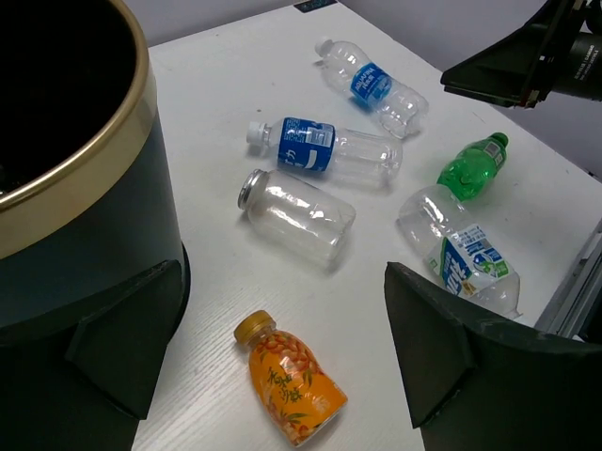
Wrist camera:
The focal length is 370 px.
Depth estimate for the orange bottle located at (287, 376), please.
31.5 cm.
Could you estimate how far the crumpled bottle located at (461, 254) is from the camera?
41.7 cm.
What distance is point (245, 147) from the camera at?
52.7 cm.
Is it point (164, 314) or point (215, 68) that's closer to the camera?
Point (164, 314).
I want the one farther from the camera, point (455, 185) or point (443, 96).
Point (443, 96).
